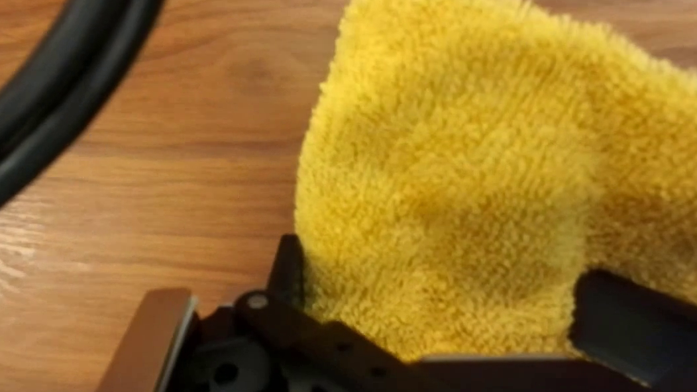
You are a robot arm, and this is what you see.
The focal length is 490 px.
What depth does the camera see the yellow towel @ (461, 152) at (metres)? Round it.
Roughly 0.13 m from the viewpoint.
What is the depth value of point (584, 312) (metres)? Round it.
The camera is 0.13 m from point (584, 312).
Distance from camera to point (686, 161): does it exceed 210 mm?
no
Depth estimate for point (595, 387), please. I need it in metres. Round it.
Close to 0.09 m.
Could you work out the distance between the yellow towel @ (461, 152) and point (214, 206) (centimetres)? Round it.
8 cm or so.
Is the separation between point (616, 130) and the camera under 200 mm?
yes
